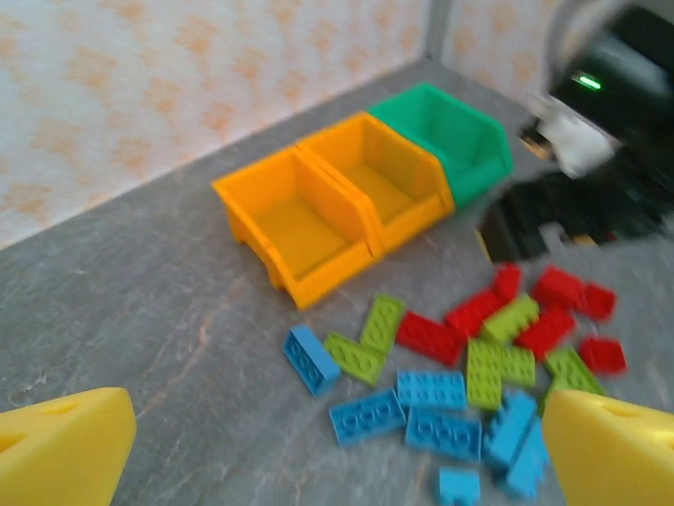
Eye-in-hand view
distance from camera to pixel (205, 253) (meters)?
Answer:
About 0.523 meters.
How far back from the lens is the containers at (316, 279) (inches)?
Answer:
About 17.5 inches.
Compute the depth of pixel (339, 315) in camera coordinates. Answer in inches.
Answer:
About 18.3 inches.
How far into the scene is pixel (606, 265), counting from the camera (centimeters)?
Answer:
About 50.5 centimeters.
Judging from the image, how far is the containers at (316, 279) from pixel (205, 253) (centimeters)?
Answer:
About 16.5 centimeters.
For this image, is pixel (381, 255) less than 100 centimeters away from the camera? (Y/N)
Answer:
Y.
